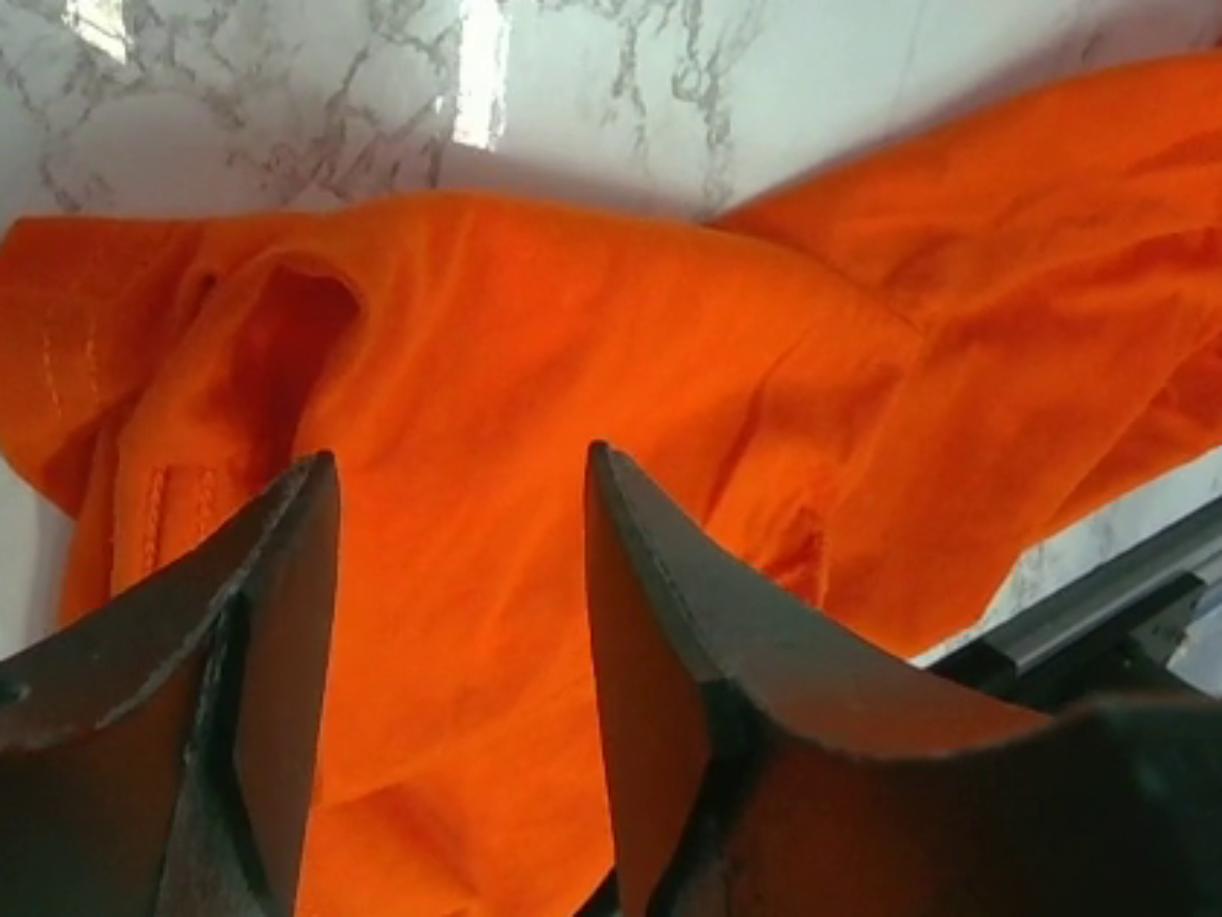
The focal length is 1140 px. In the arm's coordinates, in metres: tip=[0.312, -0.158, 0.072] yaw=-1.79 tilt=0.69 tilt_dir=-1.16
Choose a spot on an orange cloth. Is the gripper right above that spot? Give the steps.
Orange cloth: pixel (1095, 307)
Going straight down, the gripper lands at: (358, 391)
Gap right in the picture ≈ 0.280 m
Gap up in the picture ≈ -0.078 m, after correcting for the viewing angle (in raw pixels, the point is above the landing spot)
Picture right, in the arm's axes = (cos(yaw), sin(yaw)) = (cos(-1.79), sin(-1.79)) = (-0.217, -0.976)
Picture up, in the arm's axes = (-sin(yaw), cos(yaw)) = (0.976, -0.217)
Move = gap right × picture right + gap up × picture up = 0.280 × (-0.217, -0.976) + (-0.078) × (0.976, -0.217) = (-0.137, -0.256) m
Goal = tip + move = (0.312, -0.158) + (-0.137, -0.256) = (0.175, -0.414) m
Length of the move = √((-0.137)² + (-0.256)²) = 0.290 m
Lined up (within 0.02 m)? 0.290 ≥ 0.02, so no
